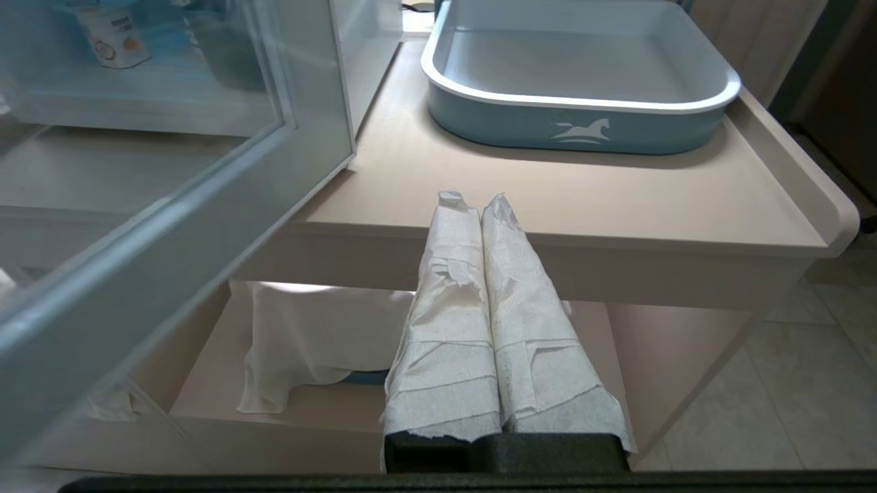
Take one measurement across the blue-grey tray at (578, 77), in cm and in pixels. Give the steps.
True span ≈ 33.8 cm
Endpoints: (427, 77), (738, 77)
Apparent span = 738 − 427 = 311 px
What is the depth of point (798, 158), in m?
0.429
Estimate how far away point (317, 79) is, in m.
0.377
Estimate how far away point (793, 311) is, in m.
1.403
